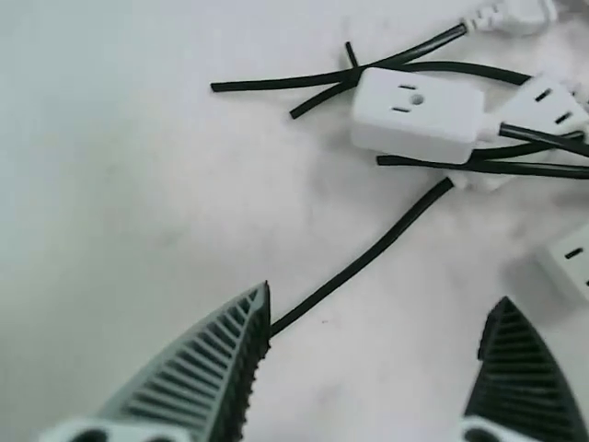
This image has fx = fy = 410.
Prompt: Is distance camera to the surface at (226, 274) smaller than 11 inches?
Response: yes

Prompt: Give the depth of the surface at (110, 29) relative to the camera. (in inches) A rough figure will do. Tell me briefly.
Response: Approximately 9 inches.

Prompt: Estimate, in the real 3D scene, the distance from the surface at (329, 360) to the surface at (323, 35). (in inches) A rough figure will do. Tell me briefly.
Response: Roughly 6 inches.

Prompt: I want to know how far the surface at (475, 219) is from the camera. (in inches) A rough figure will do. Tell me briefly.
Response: Approximately 7 inches.

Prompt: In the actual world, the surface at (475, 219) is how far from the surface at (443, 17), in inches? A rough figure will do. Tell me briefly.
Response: I'd say 4 inches.

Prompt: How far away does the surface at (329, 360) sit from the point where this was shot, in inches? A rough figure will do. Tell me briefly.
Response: Estimated at 7 inches.

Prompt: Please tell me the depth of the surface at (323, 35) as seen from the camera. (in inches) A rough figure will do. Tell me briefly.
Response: Approximately 8 inches.

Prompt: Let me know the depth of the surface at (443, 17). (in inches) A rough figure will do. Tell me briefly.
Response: The surface at (443, 17) sits about 8 inches away.

